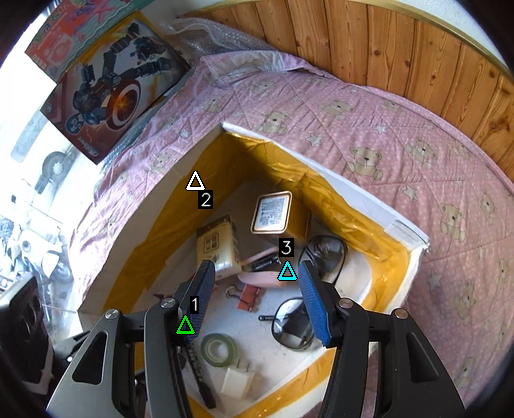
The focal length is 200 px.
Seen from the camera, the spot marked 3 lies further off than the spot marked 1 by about 15.8 centimeters.
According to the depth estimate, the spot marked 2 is 21.8 centimeters from the camera.
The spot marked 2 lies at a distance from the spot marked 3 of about 14.9 centimeters.
